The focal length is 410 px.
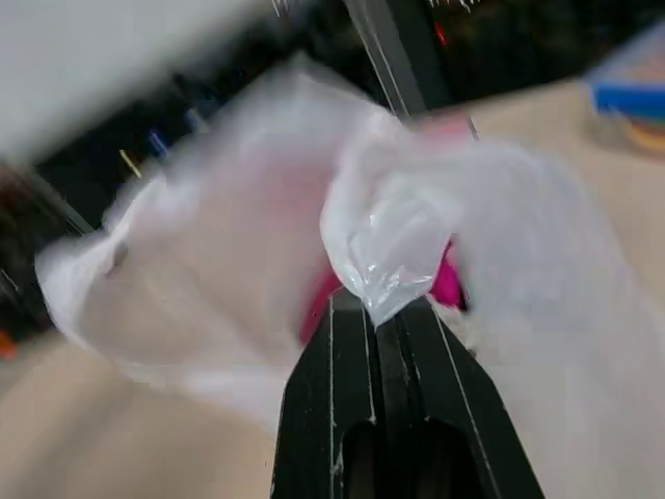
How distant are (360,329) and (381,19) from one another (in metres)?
0.88

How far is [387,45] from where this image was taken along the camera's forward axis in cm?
82.8

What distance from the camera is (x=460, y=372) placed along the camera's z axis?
0.210 ft

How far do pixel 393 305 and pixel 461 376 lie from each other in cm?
1.7

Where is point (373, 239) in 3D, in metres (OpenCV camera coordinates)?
(0.010, -0.002, 0.085)

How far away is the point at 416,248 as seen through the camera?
86mm

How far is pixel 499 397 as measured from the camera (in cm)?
6.3

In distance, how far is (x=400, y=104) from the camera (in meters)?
0.87

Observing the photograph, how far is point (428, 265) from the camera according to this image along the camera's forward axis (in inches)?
3.32

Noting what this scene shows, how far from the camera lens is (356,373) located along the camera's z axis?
0.06 meters

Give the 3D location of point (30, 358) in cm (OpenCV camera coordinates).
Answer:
(-59.7, 22.0, 81.8)

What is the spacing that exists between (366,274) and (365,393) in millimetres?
25

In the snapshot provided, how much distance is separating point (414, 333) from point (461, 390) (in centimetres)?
1.2

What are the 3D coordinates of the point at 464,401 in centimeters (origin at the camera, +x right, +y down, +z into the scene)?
(2.0, 2.2, 6.0)

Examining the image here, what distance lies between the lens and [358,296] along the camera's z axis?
0.08 meters

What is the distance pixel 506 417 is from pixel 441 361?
1.2 cm

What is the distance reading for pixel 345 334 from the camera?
2.75 inches
